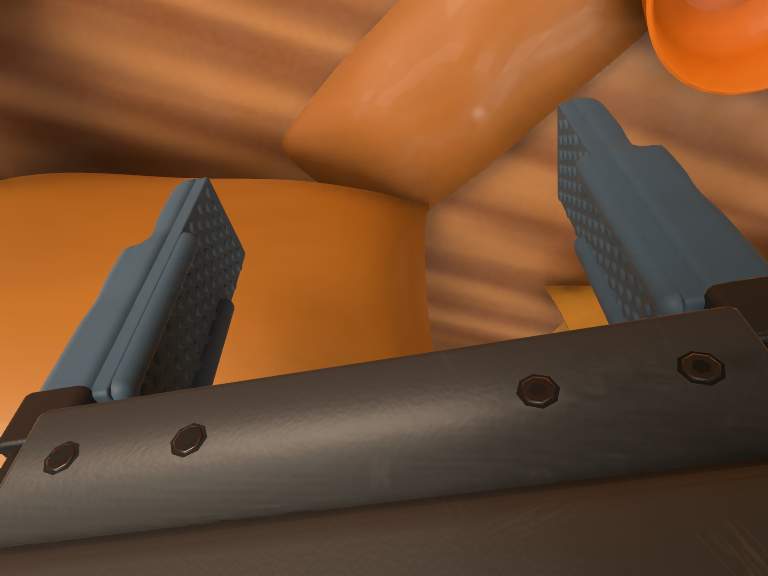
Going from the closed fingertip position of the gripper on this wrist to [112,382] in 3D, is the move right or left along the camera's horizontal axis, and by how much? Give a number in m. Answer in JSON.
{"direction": "left", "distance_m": 0.048}

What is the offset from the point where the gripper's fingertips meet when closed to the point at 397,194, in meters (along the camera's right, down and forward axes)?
(0.008, -0.032, 0.196)

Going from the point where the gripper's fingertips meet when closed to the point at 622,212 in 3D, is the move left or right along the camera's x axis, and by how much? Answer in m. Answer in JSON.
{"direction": "right", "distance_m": 0.043}

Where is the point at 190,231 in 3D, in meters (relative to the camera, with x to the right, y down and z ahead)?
(-0.048, -0.014, 0.132)

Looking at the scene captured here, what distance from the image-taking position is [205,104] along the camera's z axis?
325 millimetres

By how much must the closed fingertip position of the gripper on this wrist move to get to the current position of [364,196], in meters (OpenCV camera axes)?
(-0.012, -0.026, 0.167)

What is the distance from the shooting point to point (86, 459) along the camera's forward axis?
2.68 inches

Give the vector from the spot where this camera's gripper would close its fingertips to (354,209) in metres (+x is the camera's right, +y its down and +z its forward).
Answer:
(-0.017, -0.014, 0.142)

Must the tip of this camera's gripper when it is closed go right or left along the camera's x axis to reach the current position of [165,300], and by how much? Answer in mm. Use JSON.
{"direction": "left", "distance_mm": 46}

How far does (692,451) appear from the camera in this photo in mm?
52

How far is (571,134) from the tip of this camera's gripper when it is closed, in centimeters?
5.1

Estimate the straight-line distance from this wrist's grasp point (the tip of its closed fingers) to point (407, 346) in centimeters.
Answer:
10.5

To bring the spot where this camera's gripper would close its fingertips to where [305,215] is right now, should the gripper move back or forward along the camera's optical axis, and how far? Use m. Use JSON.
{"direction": "forward", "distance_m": 0.123}

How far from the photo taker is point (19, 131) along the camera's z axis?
33.5 cm

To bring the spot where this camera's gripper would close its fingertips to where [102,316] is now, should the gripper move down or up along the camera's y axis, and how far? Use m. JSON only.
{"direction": "down", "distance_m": 0.035}

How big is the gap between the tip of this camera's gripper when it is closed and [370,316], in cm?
9.5

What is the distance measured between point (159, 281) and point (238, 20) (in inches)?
9.21

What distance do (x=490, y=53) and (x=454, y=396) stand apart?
0.856ft

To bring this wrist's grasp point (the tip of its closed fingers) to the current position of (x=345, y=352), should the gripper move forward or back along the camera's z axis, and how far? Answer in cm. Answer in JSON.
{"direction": "forward", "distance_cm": 6.8}

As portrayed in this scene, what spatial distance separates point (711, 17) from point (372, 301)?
0.794 feet
